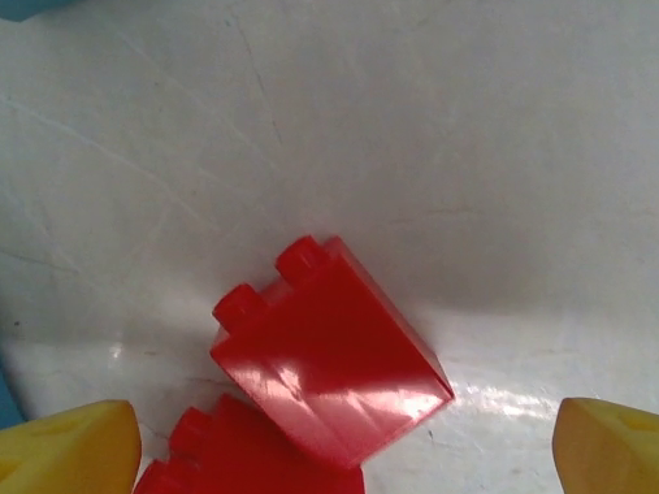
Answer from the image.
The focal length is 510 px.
Question: From where the fingers are now, what move reaches the red brick at (329,364)? Give all three directions. I need it in mm. Tell me briefly.
Answer: Approximately 3 mm to the left, 9 mm up and 7 mm forward.

